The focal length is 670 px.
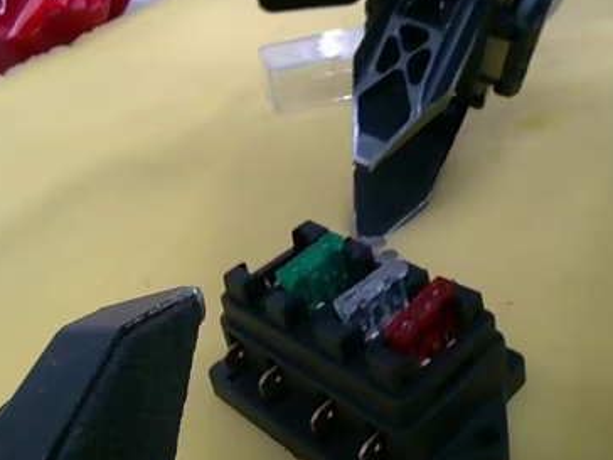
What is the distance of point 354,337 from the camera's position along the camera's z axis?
5.45 inches

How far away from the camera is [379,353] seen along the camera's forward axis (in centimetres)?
13.4

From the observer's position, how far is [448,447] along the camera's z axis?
14.0 centimetres

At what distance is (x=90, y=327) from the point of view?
0.080 m

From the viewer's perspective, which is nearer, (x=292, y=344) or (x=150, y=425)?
(x=150, y=425)

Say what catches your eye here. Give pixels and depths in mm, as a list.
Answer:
- fuse box (367, 383): 134 mm

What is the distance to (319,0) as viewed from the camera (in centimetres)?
25.8

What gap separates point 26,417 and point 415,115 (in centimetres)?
15.3

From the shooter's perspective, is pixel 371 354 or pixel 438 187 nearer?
pixel 371 354

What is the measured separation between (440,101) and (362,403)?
3.97 inches

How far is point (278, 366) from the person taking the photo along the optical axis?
0.511 ft

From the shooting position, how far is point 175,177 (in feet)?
0.943

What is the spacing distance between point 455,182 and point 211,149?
0.118m

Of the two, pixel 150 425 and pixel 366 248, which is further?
pixel 366 248

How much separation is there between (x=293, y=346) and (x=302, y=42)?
225 mm

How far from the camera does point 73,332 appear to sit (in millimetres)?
79

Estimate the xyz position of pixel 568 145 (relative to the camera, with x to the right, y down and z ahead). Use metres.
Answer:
(0.098, -0.032, 0.247)

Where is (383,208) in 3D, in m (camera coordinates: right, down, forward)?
(0.025, -0.007, 0.216)
